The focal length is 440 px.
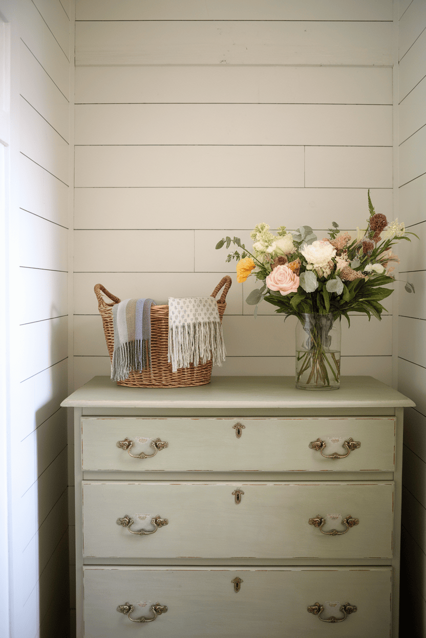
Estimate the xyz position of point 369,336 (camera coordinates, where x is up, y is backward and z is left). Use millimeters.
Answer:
(-72, -1776, -637)

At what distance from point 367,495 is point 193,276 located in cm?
100

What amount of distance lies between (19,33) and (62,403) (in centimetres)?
106

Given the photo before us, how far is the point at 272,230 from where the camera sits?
1.75m

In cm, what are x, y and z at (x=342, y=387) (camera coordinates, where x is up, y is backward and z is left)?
(-24, -150, -45)

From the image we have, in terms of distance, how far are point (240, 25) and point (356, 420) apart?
156 centimetres

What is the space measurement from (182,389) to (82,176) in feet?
3.13

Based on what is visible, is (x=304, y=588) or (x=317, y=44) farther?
(x=317, y=44)

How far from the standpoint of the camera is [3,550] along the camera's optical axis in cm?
118

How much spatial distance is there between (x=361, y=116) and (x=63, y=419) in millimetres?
1689

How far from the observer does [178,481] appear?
4.33ft

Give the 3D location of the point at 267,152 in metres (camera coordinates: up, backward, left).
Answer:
(0.67, -1.75, -0.22)

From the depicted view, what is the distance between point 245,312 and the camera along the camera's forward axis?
5.77ft

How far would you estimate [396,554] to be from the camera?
1.33 meters

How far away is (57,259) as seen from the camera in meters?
1.62

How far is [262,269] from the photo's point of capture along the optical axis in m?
1.38

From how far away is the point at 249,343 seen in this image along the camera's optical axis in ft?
5.81

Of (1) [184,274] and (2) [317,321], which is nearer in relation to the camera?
(2) [317,321]

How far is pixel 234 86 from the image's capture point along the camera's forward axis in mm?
1738

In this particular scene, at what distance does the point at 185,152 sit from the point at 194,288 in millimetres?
546

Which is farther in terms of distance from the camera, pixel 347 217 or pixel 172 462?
pixel 347 217
